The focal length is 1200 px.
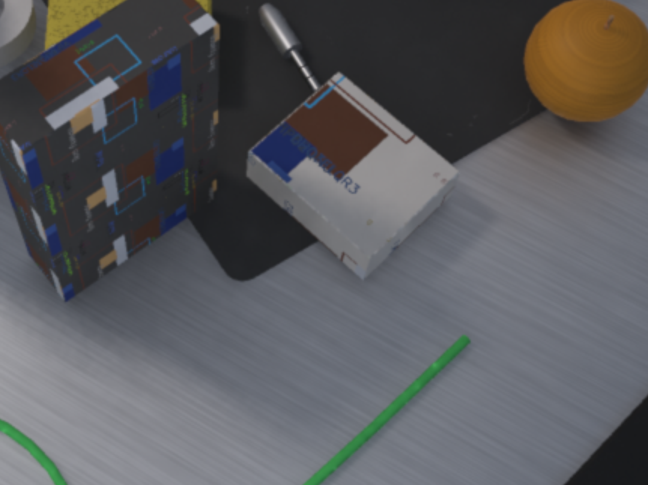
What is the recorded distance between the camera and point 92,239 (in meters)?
0.576

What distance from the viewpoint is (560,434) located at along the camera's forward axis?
615 millimetres

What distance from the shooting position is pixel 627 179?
0.676m

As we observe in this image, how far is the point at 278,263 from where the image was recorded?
63.7cm

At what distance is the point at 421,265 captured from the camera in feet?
2.116

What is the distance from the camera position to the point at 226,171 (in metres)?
0.654

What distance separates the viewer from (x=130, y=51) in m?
0.486

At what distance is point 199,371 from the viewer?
2.002 ft
